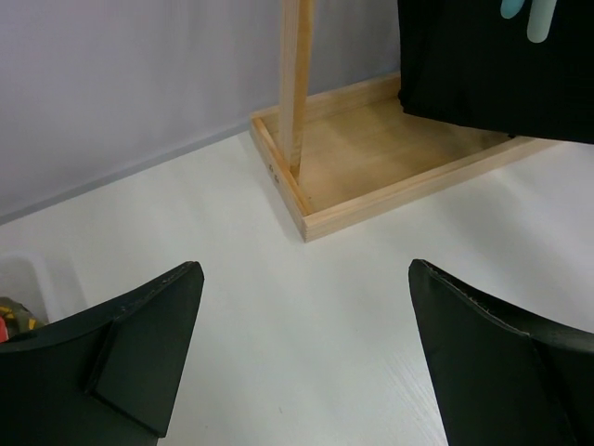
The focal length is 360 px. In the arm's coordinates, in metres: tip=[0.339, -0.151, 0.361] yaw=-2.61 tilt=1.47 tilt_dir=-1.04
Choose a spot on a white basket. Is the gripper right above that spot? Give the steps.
White basket: pixel (25, 282)
Where the gripper would land: (298, 400)
Gap right in the image ≈ -0.304 m
Gap up in the image ≈ 0.097 m
Image right, in the arm's axes = (cos(yaw), sin(yaw)) = (cos(-2.61), sin(-2.61)) = (-0.862, -0.507)
Image up, in the arm's axes = (-sin(yaw), cos(yaw)) = (0.507, -0.862)
Move = gap right × image right + gap up × image up = -0.304 × (-0.862, -0.507) + 0.097 × (0.507, -0.862) = (0.311, 0.071) m
Goal = tip + move = (0.339, -0.151) + (0.311, 0.071) = (0.650, -0.080) m
Length of the move = √(0.311² + 0.071²) = 0.319 m
Lined up (within 0.02 m)? 0.319 ≥ 0.02, so no
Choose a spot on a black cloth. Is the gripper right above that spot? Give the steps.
Black cloth: pixel (475, 73)
Where the gripper would land: (298, 400)
Gap right in the image ≈ 0.223 m
Gap up in the image ≈ 0.356 m
Image right, in the arm's axes = (cos(yaw), sin(yaw)) = (cos(-2.61), sin(-2.61)) = (-0.862, -0.507)
Image up, in the arm's axes = (-sin(yaw), cos(yaw)) = (0.507, -0.862)
Move = gap right × image right + gap up × image up = 0.223 × (-0.862, -0.507) + 0.356 × (0.507, -0.862) = (-0.012, -0.420) m
Goal = tip + move = (0.339, -0.151) + (-0.012, -0.420) = (0.327, -0.571) m
Length of the move = √((-0.012)² + (-0.420)²) = 0.420 m
Lined up (within 0.02 m)? 0.420 ≥ 0.02, so no
